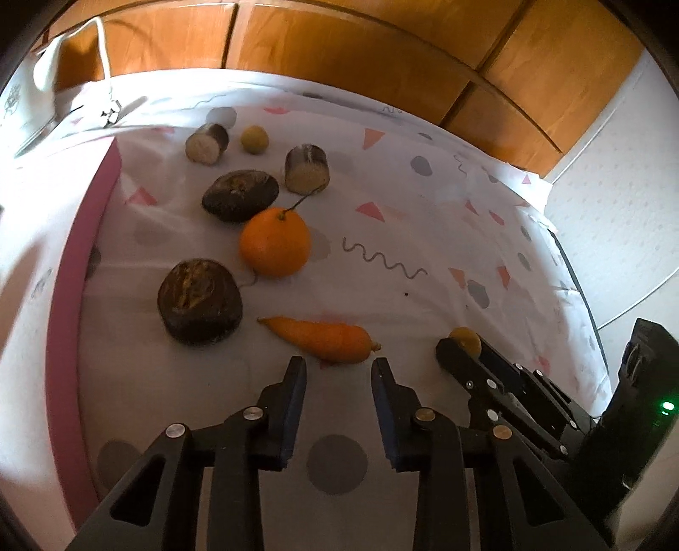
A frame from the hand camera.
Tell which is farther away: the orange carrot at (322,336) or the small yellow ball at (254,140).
The small yellow ball.

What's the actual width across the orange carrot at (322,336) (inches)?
0.8 in.

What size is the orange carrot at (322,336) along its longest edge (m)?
0.058 m.

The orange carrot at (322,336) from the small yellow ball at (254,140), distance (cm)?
18.2 cm.

